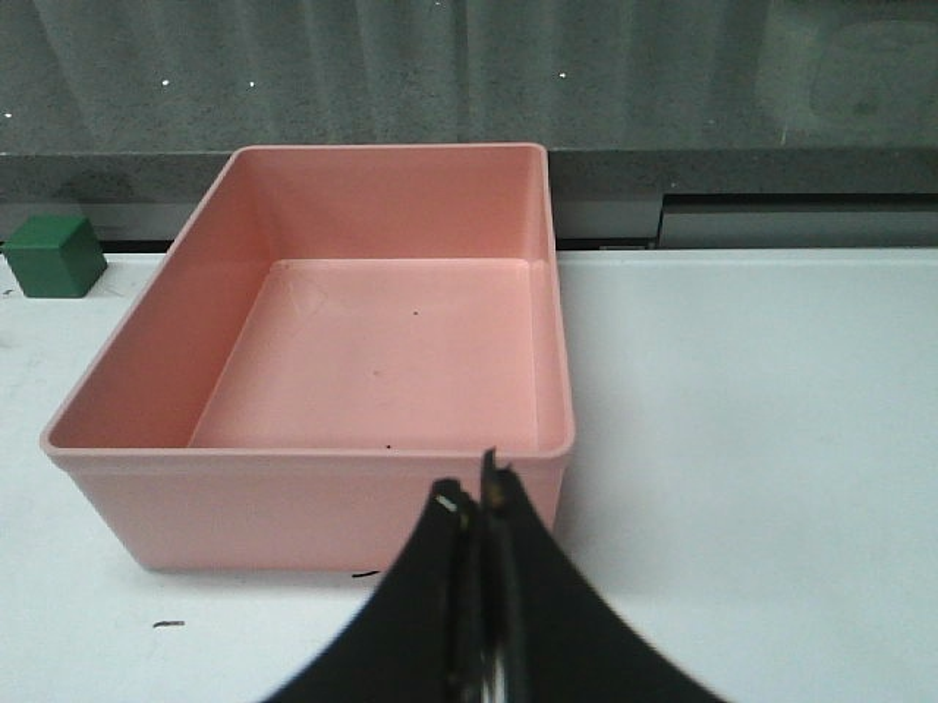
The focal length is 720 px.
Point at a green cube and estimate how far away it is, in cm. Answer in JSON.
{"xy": [53, 255], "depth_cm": 56.1}
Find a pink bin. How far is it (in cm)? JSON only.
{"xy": [346, 328], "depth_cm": 53.8}
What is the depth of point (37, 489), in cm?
43.3
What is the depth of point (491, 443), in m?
0.45
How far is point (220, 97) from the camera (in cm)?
66.6
